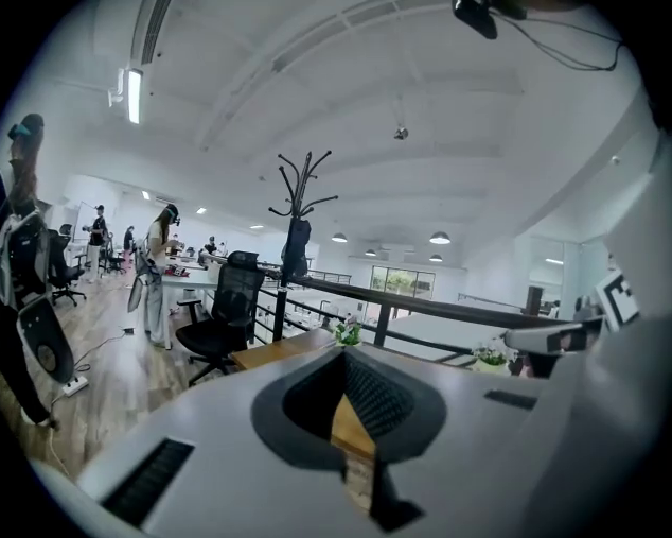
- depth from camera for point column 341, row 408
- Roughly 36.2 cm from the viewpoint.
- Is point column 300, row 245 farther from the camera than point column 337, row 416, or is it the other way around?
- Looks like point column 300, row 245.
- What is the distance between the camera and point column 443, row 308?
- 73.2 cm.
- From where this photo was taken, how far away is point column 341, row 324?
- Somewhere near 63.1 cm.
